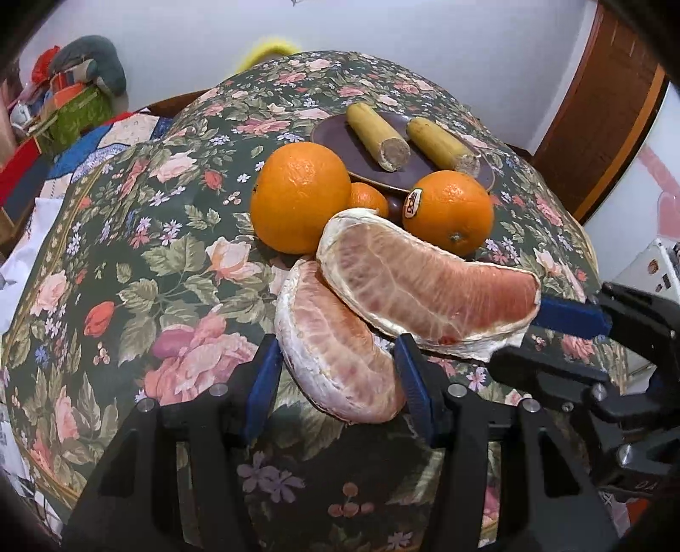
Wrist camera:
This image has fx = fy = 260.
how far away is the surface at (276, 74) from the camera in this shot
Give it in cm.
42.1
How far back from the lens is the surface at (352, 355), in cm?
10.5
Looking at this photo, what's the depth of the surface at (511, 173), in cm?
29.8
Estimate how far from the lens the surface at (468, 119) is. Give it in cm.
43.5
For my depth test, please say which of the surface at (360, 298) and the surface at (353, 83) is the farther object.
surface at (353, 83)
